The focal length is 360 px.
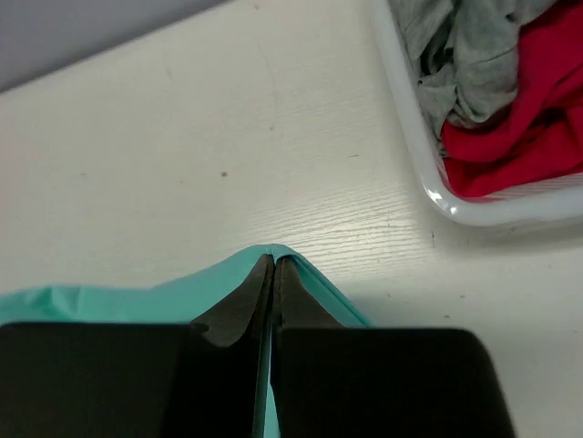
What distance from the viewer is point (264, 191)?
1.252ft

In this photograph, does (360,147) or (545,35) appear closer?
(545,35)

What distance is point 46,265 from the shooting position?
459mm

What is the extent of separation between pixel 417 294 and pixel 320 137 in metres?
0.182

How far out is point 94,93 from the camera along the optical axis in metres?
0.478

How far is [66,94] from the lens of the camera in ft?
1.619

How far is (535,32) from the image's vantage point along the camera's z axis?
0.244 metres

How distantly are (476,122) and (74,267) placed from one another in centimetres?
46.8

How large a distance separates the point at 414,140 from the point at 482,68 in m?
0.068

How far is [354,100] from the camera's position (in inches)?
14.45

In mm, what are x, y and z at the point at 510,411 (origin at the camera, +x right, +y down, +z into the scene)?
(178, 151, 287)

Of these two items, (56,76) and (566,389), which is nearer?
(566,389)

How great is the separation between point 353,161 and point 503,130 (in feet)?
0.443

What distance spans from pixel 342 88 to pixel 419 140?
0.158 m

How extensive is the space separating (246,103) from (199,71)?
0.082 meters

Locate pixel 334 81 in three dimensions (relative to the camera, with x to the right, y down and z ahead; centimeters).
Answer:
(4.5, -15.1, 37.7)

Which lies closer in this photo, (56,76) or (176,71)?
(176,71)

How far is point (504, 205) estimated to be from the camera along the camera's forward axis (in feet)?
0.716

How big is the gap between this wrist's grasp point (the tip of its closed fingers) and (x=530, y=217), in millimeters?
167

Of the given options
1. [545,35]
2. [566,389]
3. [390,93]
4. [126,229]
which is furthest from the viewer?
[126,229]

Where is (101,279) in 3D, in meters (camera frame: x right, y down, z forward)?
(-0.230, 0.067, 0.429)

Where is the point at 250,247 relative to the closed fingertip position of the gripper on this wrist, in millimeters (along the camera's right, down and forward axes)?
(-38, 8, 227)

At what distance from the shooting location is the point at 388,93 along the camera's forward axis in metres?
0.357

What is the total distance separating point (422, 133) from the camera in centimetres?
24.2

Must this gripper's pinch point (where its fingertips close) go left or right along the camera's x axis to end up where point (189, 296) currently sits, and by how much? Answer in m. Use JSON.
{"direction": "left", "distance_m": 0.104}

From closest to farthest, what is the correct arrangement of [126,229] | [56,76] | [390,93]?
[390,93] → [126,229] → [56,76]

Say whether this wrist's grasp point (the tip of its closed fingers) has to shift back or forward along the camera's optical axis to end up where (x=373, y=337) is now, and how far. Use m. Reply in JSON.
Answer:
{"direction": "back", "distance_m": 0.116}
